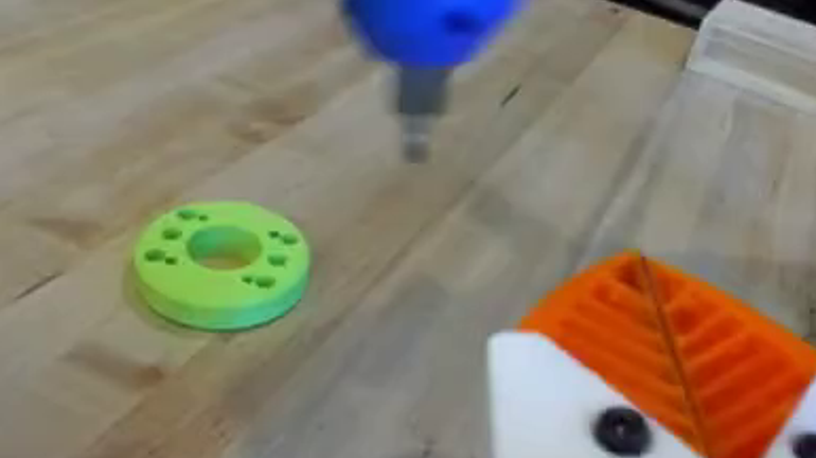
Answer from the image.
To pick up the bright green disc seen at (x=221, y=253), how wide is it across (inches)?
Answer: 3.4 inches
